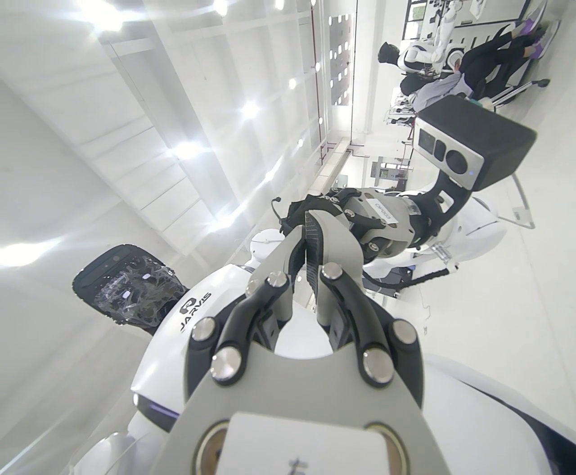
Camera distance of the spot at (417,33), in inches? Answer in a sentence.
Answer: The estimated depth of the spot at (417,33) from the camera is 180.1 inches.
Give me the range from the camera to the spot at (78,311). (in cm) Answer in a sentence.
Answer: The distance from the camera to the spot at (78,311) is 242.8 centimeters.
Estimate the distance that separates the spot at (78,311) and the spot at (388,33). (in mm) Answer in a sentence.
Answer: The vector from the spot at (78,311) to the spot at (388,33) has a length of 7809 millimeters.
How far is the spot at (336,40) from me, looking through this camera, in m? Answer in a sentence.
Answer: Looking through the camera, the spot at (336,40) is about 5.378 meters away.
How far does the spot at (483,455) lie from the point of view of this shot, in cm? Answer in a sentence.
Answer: From the lens, the spot at (483,455) is about 22.4 centimeters away.
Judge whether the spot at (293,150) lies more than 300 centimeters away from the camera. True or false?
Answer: True.
